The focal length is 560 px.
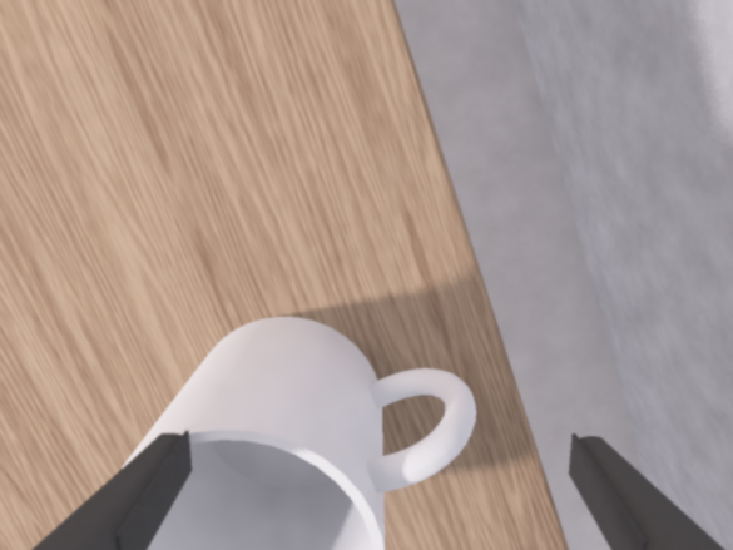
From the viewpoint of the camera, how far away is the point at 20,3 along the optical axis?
0.212m

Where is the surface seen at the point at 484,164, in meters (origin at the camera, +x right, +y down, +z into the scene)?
(0.219, -0.206, 1.040)

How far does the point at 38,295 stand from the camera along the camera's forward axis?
24.0 centimetres

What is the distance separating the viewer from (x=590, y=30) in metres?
0.712

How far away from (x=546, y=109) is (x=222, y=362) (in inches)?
36.94

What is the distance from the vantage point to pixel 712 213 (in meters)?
0.579

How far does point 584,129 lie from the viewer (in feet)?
2.791

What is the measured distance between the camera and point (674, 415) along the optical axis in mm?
888

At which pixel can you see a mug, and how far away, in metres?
[306,416], 0.165 metres

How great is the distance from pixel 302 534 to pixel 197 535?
0.134 ft

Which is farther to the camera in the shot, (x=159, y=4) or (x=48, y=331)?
(x=48, y=331)

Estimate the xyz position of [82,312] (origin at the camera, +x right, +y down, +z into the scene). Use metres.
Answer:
(-0.122, 0.016, 0.242)

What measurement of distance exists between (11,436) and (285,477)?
126mm

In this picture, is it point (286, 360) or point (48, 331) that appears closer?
point (286, 360)

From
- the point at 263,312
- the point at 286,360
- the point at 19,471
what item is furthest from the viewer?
the point at 19,471

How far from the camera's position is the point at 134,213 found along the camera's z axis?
0.231 meters

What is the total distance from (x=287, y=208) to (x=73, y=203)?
0.088 metres

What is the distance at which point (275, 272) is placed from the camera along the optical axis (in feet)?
0.774
